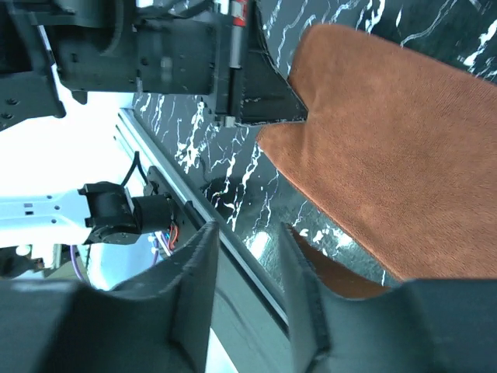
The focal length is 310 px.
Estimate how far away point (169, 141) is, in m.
0.528
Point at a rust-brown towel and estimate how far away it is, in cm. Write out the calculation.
Location: (392, 153)
Opposite edges: (362, 244), (436, 62)
Apparent size = √((436 − 362)² + (244 − 62)²) = 196 px
Actual size ≈ 15.0 cm
Distance from the camera = focal length × actual size ÷ apparent size = 310 × 15.0 ÷ 196 = 23.7 cm
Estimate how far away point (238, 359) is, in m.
0.418
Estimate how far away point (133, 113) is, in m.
0.643
